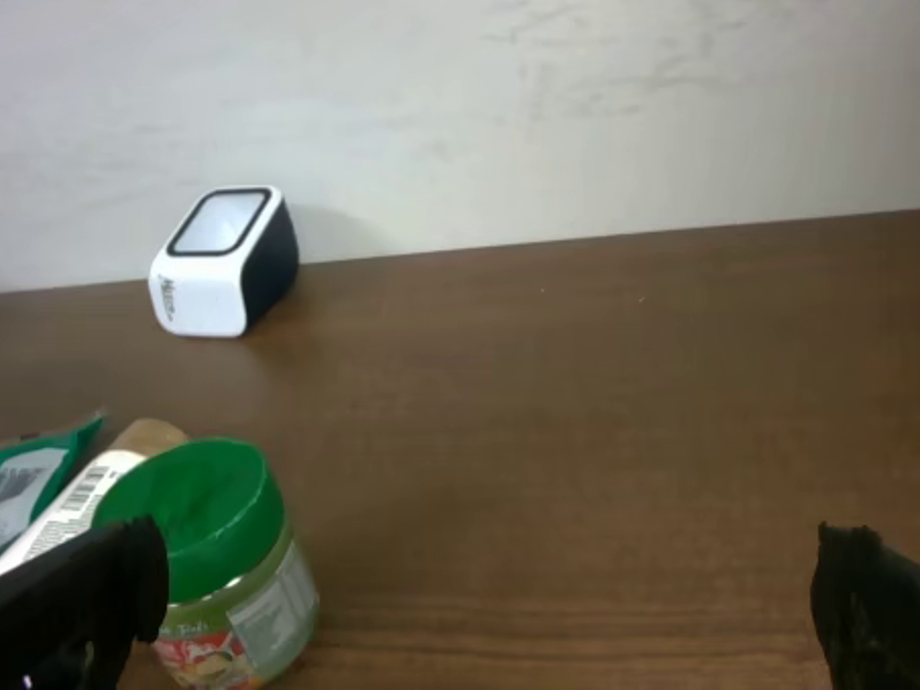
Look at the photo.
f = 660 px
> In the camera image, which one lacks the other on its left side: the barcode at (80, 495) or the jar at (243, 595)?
the barcode
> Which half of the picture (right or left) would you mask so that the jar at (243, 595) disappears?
left
